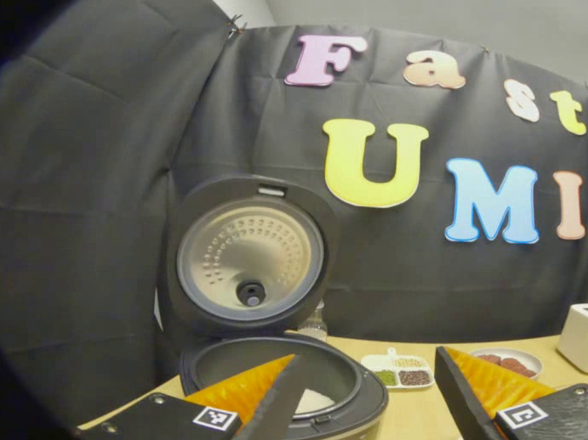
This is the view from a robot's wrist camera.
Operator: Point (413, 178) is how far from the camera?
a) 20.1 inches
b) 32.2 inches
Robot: b
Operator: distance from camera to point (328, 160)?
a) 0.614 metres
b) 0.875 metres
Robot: b
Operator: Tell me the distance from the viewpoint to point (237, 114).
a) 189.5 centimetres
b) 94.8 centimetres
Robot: b
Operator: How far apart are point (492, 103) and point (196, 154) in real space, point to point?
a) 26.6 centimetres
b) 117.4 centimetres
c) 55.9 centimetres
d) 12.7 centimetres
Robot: b
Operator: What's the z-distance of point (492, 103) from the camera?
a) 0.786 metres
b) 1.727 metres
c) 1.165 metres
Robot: a
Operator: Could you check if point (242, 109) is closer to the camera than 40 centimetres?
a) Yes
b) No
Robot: b
